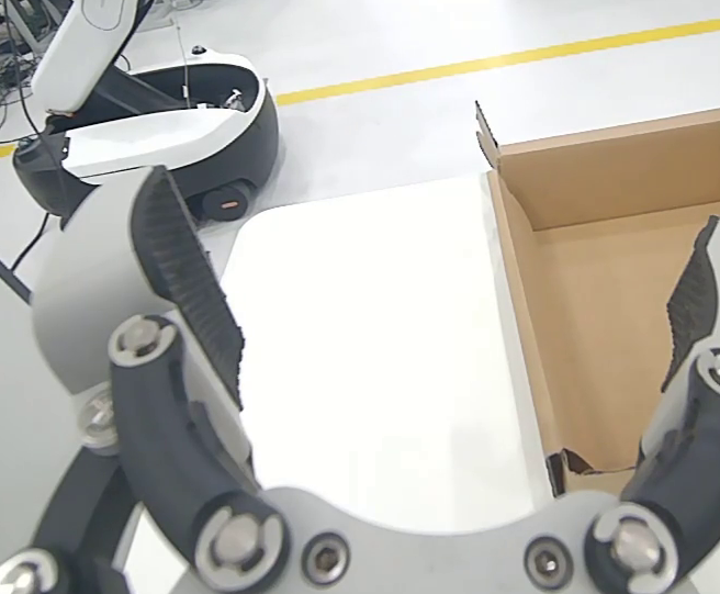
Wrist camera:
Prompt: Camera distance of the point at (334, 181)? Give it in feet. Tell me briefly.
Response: That's 5.6 ft.

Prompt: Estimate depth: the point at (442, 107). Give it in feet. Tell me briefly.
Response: Estimated at 5.9 ft.

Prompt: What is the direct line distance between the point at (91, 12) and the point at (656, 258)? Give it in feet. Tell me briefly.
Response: ~4.9 ft

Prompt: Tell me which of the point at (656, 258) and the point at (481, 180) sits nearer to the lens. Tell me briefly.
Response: The point at (656, 258), I think.

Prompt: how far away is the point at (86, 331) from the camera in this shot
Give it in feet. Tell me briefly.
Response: 0.3 ft, roughly.

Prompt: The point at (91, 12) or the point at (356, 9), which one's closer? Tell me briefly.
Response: Looks like the point at (91, 12).

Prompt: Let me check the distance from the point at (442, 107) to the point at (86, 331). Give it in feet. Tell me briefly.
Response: Around 6.2 ft, point to point.

